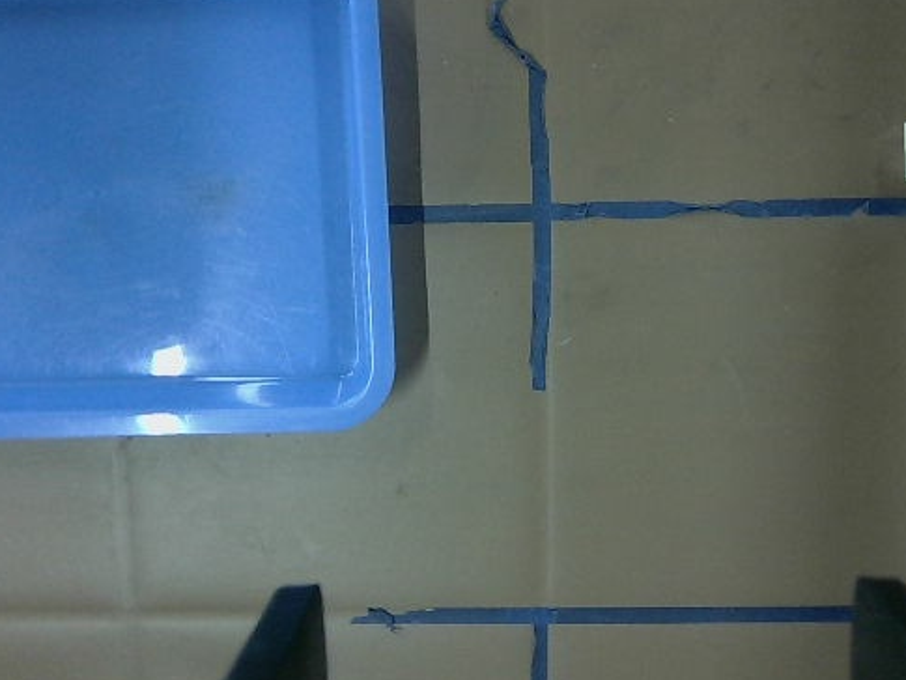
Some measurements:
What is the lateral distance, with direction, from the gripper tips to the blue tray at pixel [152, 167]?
8.6 in left
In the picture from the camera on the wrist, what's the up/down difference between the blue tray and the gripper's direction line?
3.5 in up
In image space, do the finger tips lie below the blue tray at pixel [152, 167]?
yes
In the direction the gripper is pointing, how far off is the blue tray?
13.2 in
